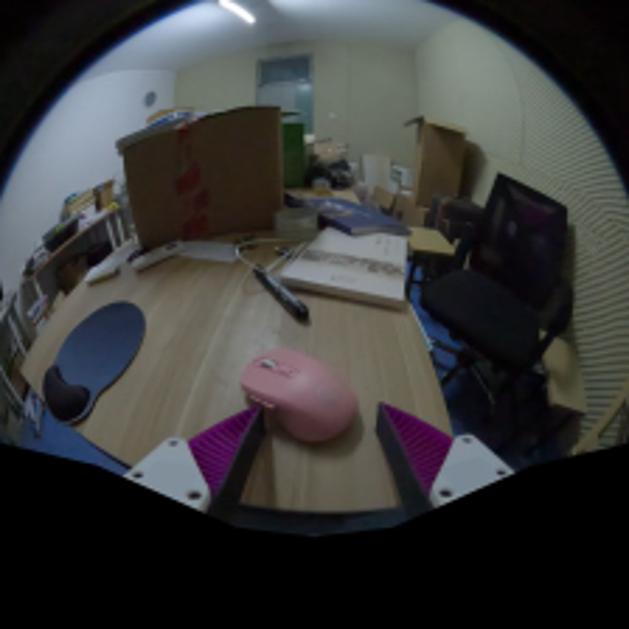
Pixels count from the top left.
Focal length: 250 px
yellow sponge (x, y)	Yellow sponge not found.
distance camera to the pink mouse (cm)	16.9
